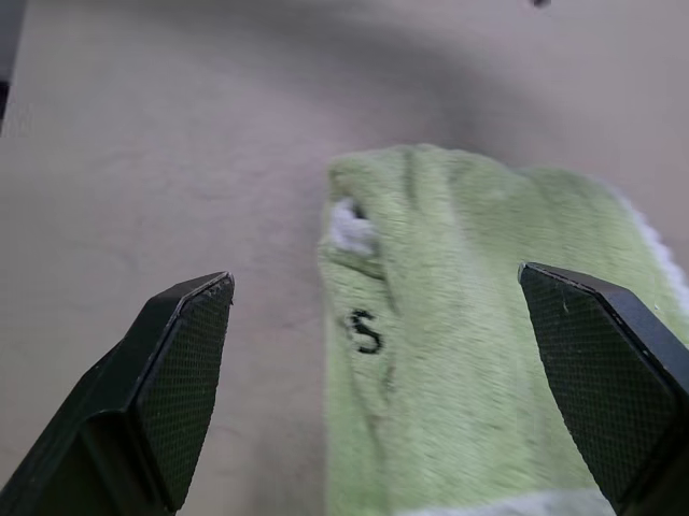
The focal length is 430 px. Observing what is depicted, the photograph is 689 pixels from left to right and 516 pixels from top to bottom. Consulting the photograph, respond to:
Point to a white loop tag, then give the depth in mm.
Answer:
(347, 225), 156 mm

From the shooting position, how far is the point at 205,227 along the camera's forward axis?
0.162 meters

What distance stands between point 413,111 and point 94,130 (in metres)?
0.144

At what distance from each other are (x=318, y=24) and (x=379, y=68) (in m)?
0.042

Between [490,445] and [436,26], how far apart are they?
8.97 inches

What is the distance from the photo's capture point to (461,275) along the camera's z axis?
0.147 metres

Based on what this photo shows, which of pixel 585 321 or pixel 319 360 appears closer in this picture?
pixel 585 321

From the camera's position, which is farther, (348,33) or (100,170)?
(348,33)

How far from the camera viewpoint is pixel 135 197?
161 mm

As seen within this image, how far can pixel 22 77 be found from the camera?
17.3 cm

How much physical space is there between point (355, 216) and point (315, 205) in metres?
0.023

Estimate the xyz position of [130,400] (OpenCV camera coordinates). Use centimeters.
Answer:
(-2.9, 2.0, 5.9)

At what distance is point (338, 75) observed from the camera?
0.211 m

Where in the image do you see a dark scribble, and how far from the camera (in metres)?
[365,332], 0.144 metres

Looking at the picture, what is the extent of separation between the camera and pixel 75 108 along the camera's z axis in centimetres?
17.3

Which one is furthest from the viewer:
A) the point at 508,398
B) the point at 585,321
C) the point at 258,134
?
the point at 258,134

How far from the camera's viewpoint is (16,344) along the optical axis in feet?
0.428

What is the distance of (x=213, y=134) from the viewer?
18.2cm

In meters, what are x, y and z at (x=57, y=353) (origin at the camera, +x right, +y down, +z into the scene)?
(-0.088, 0.030, 0.132)
